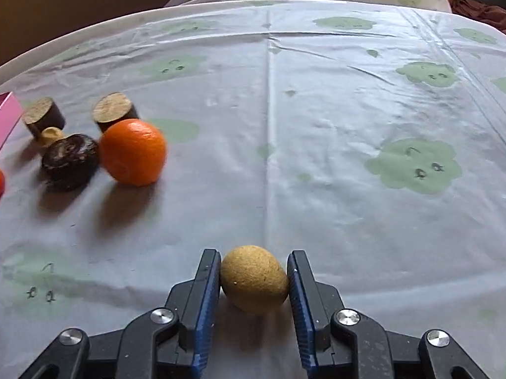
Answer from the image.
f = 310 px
Suppose scene points in front of the lens get negative z values. Which object's z is the minimum of the two, the dark round fruit seen at column 70, row 155 or the rough matt skin?
the dark round fruit

If someone behind the camera can't find the dark round fruit seen at column 70, row 155, should I say check to the left or right of the rough matt skin?
left

Starting at the rough matt skin in the picture, which direction, left or right, leads horizontally to the mandarin seen at column 132, row 152?
left

Which side edge of the image, left or right, would the dark round fruit seen at column 70, row 155 reach if pushed sideways along the longest route out?
right

